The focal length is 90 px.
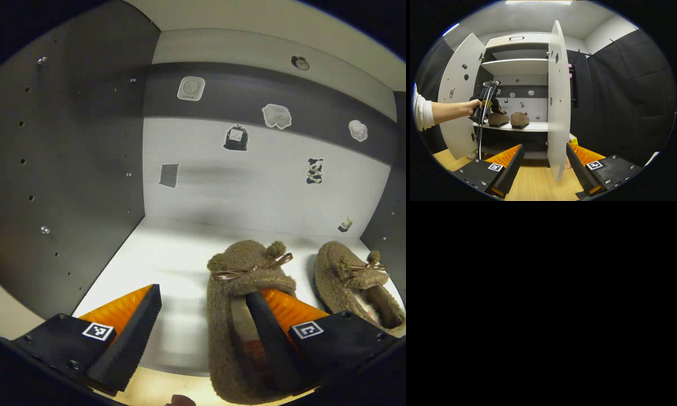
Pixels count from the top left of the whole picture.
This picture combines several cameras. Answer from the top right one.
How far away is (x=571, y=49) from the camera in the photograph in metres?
1.67

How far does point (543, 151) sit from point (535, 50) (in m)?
0.81

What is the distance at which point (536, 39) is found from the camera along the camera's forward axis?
478mm

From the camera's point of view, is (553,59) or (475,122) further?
(475,122)

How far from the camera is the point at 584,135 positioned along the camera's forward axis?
85.9 cm

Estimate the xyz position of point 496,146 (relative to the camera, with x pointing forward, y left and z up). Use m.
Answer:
(0.479, 0.332, -0.359)

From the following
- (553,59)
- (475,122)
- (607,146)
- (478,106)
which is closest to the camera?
(478,106)

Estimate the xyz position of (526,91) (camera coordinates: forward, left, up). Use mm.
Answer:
(772, 154, 94)

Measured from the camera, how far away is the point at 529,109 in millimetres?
765

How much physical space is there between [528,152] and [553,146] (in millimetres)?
262

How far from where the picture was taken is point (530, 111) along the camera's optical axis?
2.508 ft

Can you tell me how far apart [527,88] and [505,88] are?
0.20 meters

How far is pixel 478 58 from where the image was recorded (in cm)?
39.2

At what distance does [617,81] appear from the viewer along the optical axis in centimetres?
64.6

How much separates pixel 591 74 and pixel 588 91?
27.8cm

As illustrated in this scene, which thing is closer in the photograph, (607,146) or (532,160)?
(532,160)

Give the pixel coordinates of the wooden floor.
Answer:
(537, 178)

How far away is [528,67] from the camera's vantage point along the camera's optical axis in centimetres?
61.1

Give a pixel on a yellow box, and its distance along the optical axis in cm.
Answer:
[572, 138], 46.9 cm
